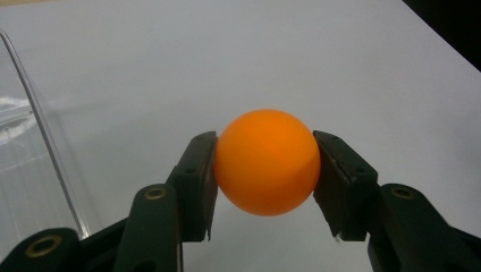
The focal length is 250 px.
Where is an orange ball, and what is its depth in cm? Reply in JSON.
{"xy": [268, 155], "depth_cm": 6.9}
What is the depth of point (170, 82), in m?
0.232
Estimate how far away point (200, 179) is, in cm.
7.1
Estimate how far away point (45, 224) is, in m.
0.157
